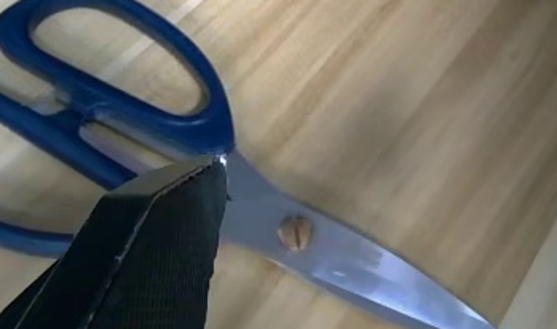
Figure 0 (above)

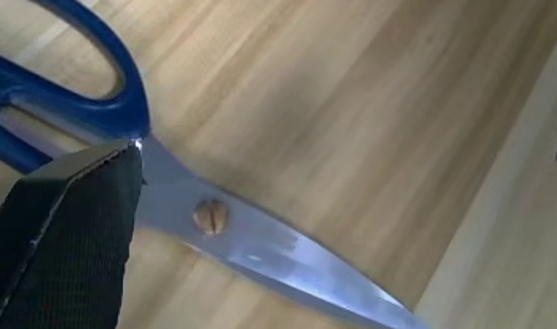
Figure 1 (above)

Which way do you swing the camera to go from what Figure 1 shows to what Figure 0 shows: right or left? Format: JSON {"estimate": "left"}
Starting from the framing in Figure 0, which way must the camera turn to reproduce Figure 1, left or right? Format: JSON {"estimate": "right"}
